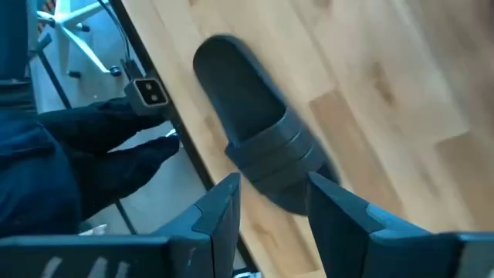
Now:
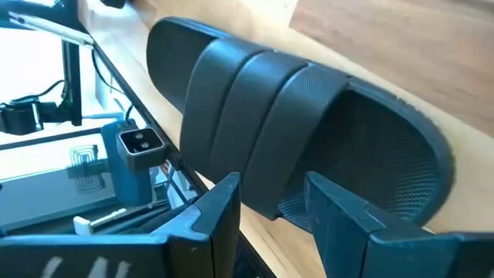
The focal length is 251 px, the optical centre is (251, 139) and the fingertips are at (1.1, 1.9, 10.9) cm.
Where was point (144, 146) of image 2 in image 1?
[153, 99]
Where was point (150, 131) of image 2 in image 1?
[156, 84]
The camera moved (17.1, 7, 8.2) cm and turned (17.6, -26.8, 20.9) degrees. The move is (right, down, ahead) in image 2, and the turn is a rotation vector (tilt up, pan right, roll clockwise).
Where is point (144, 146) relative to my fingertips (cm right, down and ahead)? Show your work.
Same point in image 1: (153, 99)
Lens distortion: small
With the camera's turn undone = (153, 99) rotated by (-17.6, 26.8, -20.9) degrees = (280, 191)
Disparity in x = 280 - 144 = 136 px
Pixels from centre = 280 - 251 = 29 px
Depth = (focal length · move right - pixels from centre · move ahead) / disparity = (251 · 17.1 - 29 · 8.2) / 136 = (4292.1 - 237.8) / 136 = 4054.3 / 136 = 29.8 cm
Right of the camera = (x - centre x) · depth / focal length = (144 - 251) · 29.8 / 251 = -12.7 cm
Down from the camera = (y - centre y) · depth / focal length = (146 - 139) · 29.8 / 251 = 0.8 cm
From the fingertips = (right, down, depth) - fingertips = (-12.7, 0.8, 29.8) - (1.1, 1.9, 10.9) = (-13.8, -1.1, 18.9) cm
Between the fingers? no
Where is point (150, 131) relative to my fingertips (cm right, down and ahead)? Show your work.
Same point in image 1: (156, 84)
Lens distortion: small
With the camera's turn undone = (156, 84) rotated by (-17.6, 26.8, -20.9) degrees = (278, 177)
Disparity in x = 278 - 150 = 128 px
Pixels from centre = 278 - 251 = 27 px
Depth = (focal length · move right - pixels from centre · move ahead) / disparity = (251 · 17.1 - 27 · 8.2) / 128 = (4292.1 - 221.4) / 128 = 4070.7 / 128 = 31.8 cm
Right of the camera = (x - centre x) · depth / focal length = (150 - 251) · 31.8 / 251 = -12.8 cm
Down from the camera = (y - centre y) · depth / focal length = (131 - 139) · 31.8 / 251 = -1.0 cm
From the fingertips = (right, down, depth) - fingertips = (-12.8, -1.0, 31.8) - (1.1, 1.9, 10.9) = (-13.9, -2.9, 20.9) cm
Between the fingers? no
